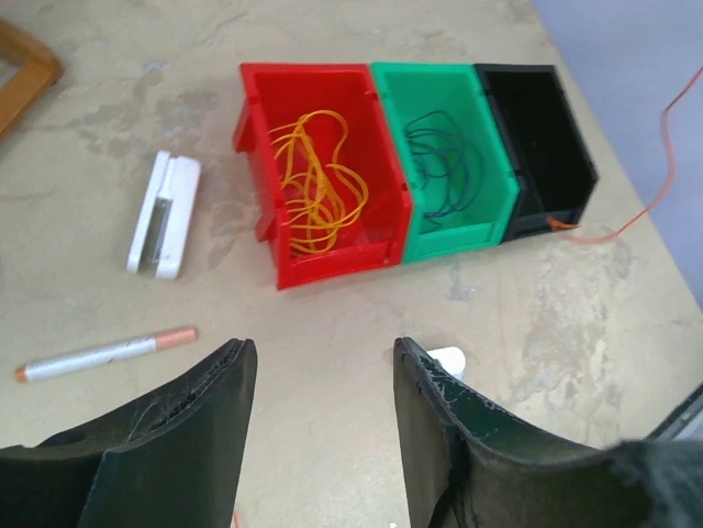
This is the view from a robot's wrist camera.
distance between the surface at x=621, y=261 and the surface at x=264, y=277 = 18.3 inches
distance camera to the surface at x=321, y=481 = 15.3 inches
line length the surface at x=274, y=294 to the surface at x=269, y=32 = 11.0 inches
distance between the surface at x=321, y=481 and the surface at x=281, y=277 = 6.8 inches
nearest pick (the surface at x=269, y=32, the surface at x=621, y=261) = the surface at x=269, y=32
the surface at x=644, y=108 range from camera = 25.1 inches
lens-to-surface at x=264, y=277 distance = 16.5 inches
